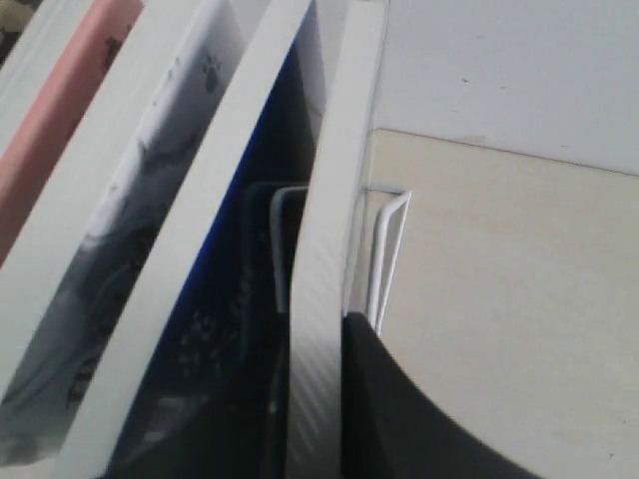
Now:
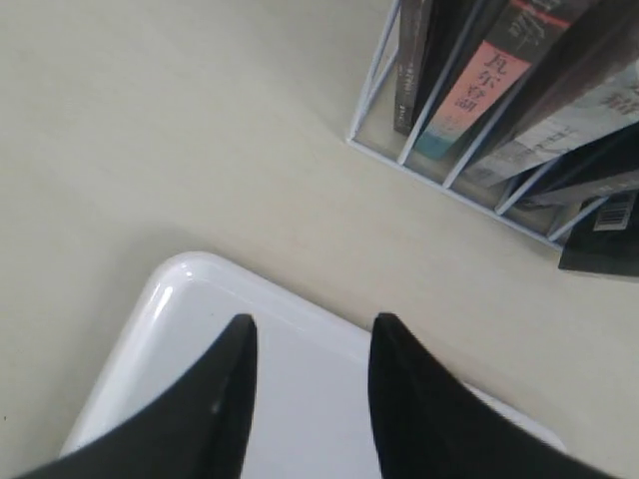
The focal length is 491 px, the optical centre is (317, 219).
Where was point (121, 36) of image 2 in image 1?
out of view
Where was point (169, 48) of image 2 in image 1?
out of view
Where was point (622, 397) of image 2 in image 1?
out of view
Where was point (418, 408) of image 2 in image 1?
on the gripper
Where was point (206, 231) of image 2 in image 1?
out of view
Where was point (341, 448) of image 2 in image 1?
out of view
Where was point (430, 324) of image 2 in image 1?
out of view
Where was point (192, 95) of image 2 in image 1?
out of view
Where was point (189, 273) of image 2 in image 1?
out of view
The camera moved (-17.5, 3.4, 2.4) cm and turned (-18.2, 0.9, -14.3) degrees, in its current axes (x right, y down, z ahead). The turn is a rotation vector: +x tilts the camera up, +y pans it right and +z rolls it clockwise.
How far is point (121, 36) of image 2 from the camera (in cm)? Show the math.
Same point in image 1: out of view, so can't triangulate
Estimated depth ≈ 32.0 cm
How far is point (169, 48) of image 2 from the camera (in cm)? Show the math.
Same point in image 1: out of view, so can't triangulate
Estimated depth ≈ 31.7 cm
